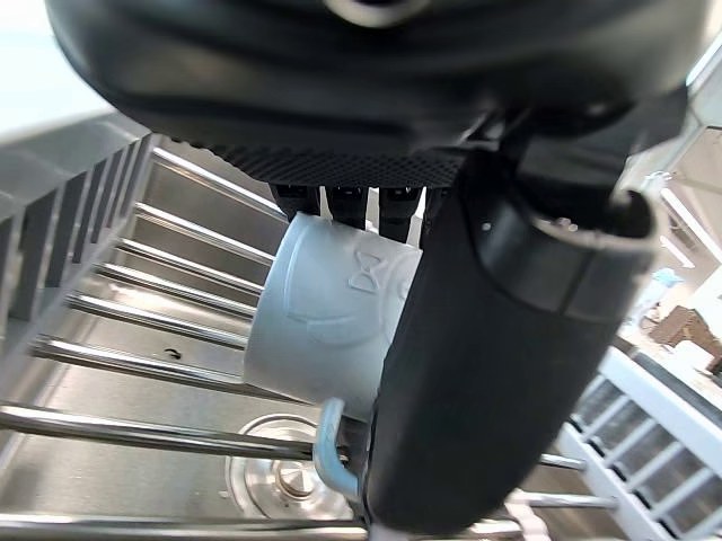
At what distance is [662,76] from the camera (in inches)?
1.66

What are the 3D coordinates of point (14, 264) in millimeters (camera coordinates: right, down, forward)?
(-105, -6, 95)

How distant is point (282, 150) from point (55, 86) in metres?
0.089

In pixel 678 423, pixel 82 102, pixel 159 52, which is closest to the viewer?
pixel 159 52

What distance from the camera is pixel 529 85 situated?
0.139 ft

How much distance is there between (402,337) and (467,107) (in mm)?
40

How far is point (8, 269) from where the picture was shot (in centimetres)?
8.8

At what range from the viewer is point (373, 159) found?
0.071 meters

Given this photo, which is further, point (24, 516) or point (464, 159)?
point (24, 516)

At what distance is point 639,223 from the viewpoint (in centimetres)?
5.0

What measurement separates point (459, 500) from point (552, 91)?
72 mm

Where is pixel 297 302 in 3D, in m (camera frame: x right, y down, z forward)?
(-0.024, 0.005, 0.103)

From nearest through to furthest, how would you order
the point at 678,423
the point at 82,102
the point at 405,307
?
1. the point at 405,307
2. the point at 82,102
3. the point at 678,423

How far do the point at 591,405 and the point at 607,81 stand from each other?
0.969ft

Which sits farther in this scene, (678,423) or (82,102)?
(678,423)

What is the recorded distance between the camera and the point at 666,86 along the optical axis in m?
0.043

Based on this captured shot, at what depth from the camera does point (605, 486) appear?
242 mm

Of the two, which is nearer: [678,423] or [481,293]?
[481,293]

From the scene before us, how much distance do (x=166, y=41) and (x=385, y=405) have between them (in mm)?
69

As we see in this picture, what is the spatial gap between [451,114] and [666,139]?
0.030m

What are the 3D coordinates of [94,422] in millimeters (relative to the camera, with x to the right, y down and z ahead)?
(-122, 59, 144)

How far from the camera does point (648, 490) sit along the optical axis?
224mm

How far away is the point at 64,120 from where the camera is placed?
89 mm
